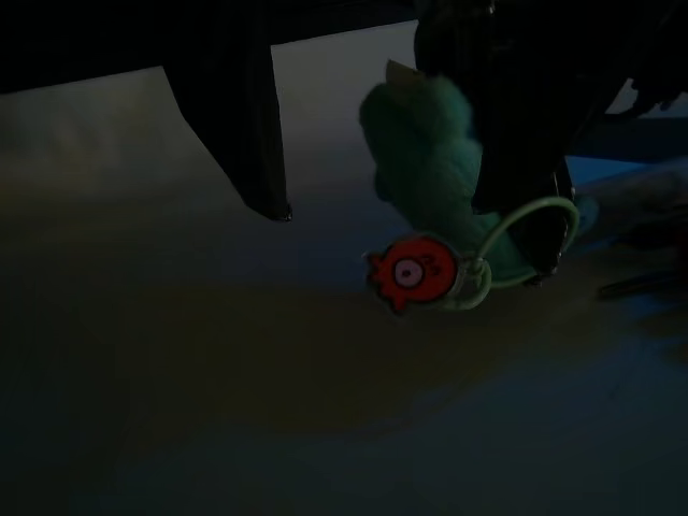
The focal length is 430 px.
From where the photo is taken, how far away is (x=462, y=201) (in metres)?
0.147

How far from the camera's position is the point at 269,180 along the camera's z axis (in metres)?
0.091

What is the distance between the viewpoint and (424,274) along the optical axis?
13.9 centimetres

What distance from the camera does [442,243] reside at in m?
0.138

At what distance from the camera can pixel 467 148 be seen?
0.483ft

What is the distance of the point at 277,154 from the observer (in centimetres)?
9.3

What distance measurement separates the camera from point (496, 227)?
13.6 centimetres

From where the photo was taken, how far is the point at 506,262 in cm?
14.5

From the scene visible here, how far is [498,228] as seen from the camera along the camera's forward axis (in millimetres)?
135
